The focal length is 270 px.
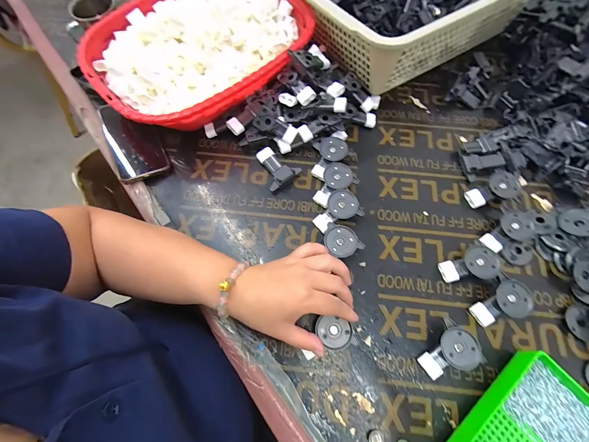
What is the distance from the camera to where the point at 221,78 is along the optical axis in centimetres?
44.7

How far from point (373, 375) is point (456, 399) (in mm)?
97

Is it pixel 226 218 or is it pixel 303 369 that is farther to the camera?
pixel 226 218

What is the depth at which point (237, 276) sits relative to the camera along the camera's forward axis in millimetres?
297

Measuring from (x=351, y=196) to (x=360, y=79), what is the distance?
0.719 ft

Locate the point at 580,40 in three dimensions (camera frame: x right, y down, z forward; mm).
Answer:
(470, -297, 436)

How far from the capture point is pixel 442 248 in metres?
0.379

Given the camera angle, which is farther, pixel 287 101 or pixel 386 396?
pixel 287 101

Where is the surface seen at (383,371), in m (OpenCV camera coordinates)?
(0.108, 0.183, 0.323)

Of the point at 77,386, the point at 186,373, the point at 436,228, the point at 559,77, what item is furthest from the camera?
the point at 559,77

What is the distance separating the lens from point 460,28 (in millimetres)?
399

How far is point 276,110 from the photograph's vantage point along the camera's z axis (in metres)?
0.422

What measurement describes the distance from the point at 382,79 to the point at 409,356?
1.323ft

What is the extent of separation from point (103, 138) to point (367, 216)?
0.457 meters

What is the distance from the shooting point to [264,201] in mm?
408

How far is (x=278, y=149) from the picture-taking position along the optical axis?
1.434 feet

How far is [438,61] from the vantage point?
1.495 ft

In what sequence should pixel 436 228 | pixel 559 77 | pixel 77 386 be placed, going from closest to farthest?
pixel 77 386, pixel 436 228, pixel 559 77

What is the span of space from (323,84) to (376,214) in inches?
8.60

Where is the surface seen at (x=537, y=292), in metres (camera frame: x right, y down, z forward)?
(0.326, 0.095, 0.355)

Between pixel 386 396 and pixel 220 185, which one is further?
pixel 220 185

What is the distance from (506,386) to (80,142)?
166.6 centimetres

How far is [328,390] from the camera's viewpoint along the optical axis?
317 mm
